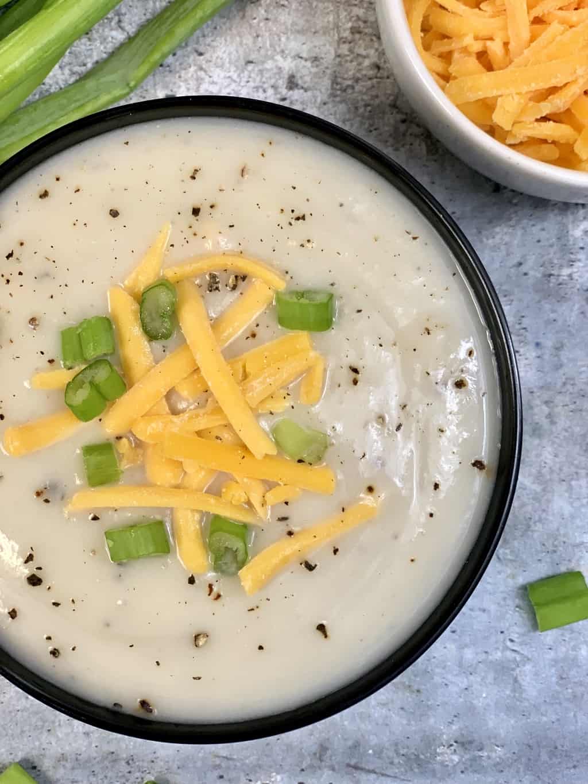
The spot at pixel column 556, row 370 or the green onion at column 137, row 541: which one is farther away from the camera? spot at pixel column 556, row 370
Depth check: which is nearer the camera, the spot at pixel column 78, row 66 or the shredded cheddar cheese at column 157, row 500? shredded cheddar cheese at column 157, row 500
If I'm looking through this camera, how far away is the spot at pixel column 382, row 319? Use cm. 23.5
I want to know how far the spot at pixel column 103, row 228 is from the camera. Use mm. 239
